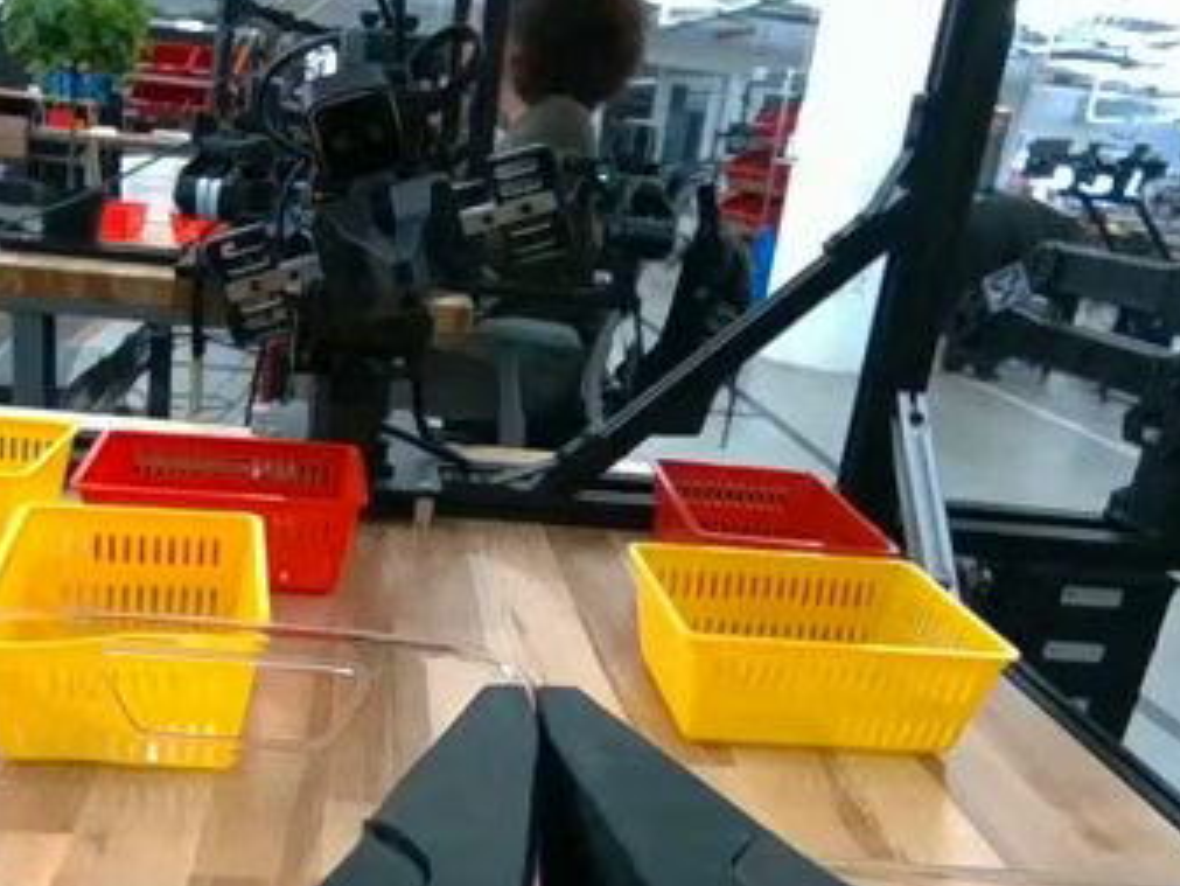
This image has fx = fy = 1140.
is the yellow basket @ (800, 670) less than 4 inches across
No
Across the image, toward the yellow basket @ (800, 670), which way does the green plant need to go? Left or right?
right
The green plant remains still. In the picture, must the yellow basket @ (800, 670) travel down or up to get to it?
up
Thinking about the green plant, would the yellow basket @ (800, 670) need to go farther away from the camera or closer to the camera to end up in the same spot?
farther
